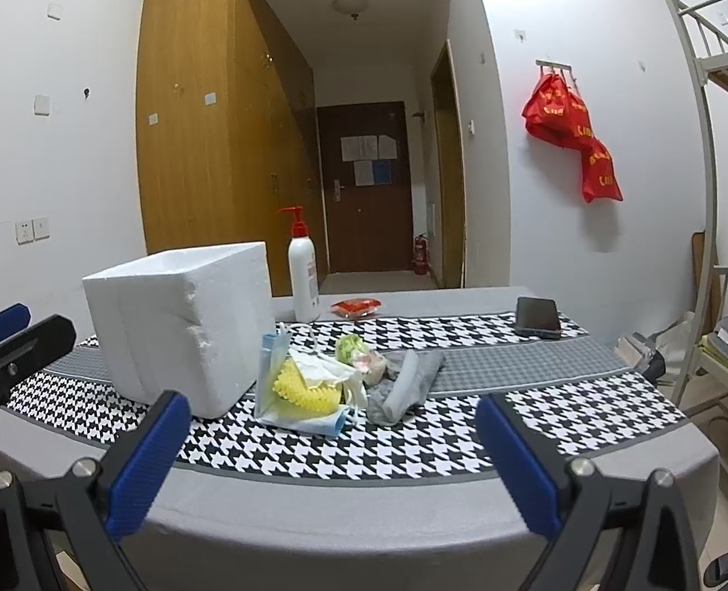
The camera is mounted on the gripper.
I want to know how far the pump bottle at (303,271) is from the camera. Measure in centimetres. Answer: 56.6 centimetres.
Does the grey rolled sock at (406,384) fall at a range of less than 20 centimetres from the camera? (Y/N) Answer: N.
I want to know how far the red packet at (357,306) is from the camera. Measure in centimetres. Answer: 59.6 centimetres.
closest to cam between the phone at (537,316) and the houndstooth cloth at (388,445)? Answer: The houndstooth cloth.
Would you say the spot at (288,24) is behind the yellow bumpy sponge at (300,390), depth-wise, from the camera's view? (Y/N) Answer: Y.
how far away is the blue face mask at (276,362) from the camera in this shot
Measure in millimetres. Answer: 329 millimetres.
